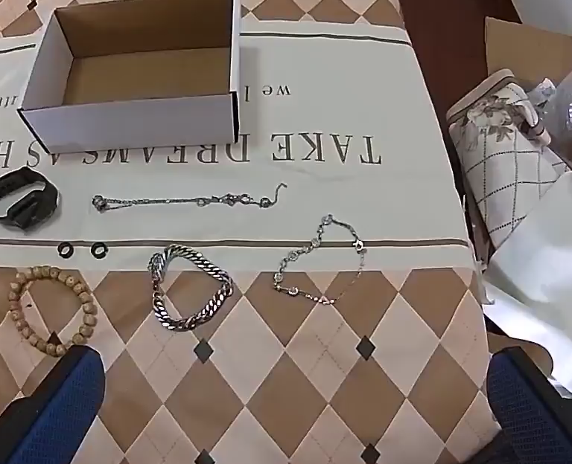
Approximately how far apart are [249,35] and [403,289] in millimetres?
295

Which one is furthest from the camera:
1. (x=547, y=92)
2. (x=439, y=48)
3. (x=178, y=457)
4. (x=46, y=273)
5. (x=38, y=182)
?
(x=439, y=48)

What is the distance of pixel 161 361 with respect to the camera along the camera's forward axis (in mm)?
327

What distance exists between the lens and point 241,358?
13.10 inches

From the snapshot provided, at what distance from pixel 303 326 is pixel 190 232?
116mm

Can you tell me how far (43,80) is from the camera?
35.2 cm

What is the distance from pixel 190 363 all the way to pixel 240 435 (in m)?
0.065

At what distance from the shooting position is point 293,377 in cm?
33.0

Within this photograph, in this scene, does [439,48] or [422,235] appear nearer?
[422,235]

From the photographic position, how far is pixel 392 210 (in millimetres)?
384

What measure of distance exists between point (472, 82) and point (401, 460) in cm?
98.2

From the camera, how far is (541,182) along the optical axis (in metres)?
0.696

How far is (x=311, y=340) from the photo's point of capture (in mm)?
340

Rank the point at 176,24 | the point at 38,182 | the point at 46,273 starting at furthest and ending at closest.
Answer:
the point at 176,24 → the point at 38,182 → the point at 46,273

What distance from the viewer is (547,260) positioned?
0.640m

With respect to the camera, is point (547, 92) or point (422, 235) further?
point (547, 92)

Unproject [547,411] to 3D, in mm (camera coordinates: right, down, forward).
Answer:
(53, 37, 78)

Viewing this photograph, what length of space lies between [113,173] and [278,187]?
14.4 centimetres

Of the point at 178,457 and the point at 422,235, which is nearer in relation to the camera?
the point at 178,457

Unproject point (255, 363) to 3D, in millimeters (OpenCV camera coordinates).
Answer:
(-23, 98, 332)

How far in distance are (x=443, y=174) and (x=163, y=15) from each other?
30.1 cm

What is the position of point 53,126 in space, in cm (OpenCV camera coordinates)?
(-19.4, -8.7, 34.0)

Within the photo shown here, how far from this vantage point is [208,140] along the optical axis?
0.387 metres
